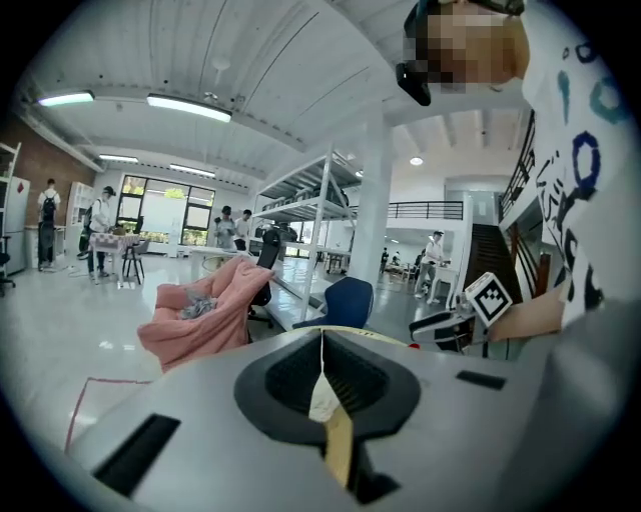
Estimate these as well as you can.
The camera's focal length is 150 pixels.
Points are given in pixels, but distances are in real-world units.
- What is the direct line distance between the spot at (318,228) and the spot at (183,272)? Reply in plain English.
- It comes to 12.1 ft.
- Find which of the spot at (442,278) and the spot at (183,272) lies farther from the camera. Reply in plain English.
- It's the spot at (183,272).
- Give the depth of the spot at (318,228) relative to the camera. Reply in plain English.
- I'd estimate 4.0 ft.
